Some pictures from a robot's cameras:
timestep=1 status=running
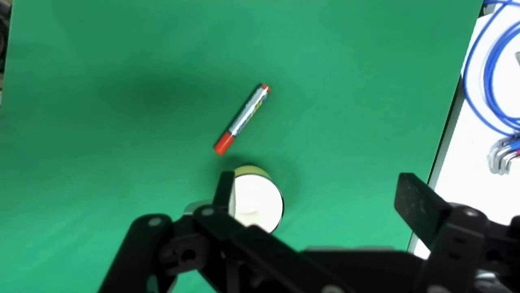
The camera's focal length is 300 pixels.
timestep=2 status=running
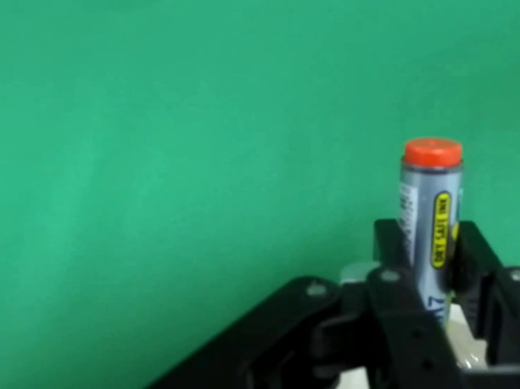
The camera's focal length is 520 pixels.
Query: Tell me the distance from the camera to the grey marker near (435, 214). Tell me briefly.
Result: 14.7 centimeters.
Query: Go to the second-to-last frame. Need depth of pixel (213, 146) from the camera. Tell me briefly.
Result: About 47.8 centimeters from the camera.
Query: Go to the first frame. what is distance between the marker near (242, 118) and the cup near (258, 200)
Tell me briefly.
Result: About 13.2 centimeters apart.
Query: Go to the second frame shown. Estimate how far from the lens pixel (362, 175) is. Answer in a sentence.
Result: Its depth is about 30.9 centimeters.
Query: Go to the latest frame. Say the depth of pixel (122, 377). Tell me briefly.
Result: Approximately 31.0 centimeters.
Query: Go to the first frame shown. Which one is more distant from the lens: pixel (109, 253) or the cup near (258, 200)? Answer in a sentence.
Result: That's pixel (109, 253).
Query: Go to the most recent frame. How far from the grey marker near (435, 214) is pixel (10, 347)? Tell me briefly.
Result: About 27.8 centimeters apart.
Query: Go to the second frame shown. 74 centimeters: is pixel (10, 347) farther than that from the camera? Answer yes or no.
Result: No.
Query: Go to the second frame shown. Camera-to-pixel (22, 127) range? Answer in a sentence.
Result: The camera is 36.2 centimeters from pixel (22, 127).
